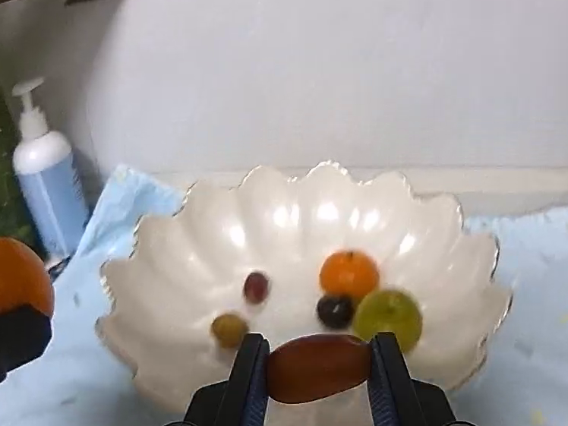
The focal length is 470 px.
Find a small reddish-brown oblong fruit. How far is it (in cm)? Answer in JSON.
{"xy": [317, 367], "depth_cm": 11.4}
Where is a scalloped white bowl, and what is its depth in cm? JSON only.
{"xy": [190, 244], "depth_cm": 39.3}
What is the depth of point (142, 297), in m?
0.330
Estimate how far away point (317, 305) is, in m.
0.345
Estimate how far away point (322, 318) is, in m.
0.342
